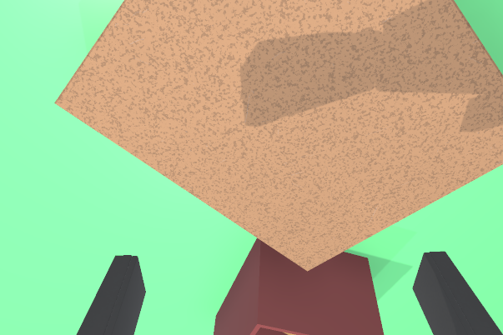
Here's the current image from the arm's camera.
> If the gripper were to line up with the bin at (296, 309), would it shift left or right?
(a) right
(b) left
a
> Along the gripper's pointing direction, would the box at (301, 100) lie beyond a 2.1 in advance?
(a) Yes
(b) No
a
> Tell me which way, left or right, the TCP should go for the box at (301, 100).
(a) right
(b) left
a
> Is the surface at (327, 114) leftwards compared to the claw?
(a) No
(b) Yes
a
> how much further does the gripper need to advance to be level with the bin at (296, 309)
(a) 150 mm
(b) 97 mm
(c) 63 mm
b
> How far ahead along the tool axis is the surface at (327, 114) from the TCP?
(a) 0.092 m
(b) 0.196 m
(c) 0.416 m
a
